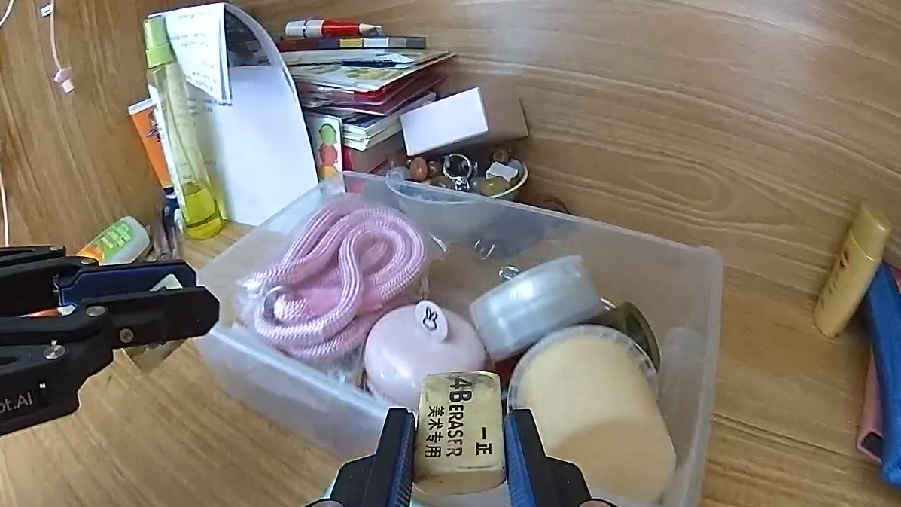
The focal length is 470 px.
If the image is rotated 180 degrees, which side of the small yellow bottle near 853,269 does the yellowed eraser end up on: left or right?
Right

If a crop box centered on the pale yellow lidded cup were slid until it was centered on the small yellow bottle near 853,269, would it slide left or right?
Right

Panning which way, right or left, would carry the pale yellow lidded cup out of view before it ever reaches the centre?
Left

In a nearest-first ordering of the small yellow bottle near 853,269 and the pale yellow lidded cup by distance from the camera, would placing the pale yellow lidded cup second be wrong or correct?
Wrong

